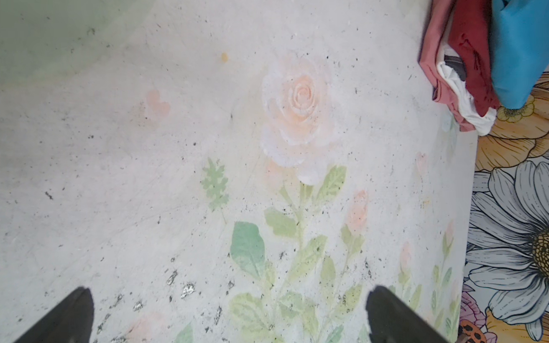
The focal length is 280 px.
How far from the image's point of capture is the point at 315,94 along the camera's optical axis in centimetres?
26.4

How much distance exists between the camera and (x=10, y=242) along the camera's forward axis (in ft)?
0.385

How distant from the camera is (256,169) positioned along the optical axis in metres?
0.222

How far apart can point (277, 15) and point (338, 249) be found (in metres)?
0.226

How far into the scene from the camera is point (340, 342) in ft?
1.130

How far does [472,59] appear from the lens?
1.390ft

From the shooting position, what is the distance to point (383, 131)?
1.194ft

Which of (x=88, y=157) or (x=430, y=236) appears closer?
(x=88, y=157)

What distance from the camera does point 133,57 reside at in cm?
14.5

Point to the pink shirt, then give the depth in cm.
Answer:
(441, 12), 40.8 cm

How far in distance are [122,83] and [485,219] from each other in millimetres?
813

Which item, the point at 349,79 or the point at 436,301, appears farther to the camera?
the point at 436,301

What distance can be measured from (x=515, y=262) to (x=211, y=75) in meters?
0.778

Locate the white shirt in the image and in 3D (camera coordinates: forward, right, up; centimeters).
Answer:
[466, 99], at (50.3, 30.4, 11.3)

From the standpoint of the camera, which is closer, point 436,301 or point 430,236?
point 430,236

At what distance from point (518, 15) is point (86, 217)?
49.9 centimetres

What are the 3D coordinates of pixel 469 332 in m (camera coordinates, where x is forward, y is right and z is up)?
(0.749, 0.430, -0.335)

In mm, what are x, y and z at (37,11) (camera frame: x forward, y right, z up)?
(111, -111, 70)

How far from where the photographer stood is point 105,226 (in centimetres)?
14.7
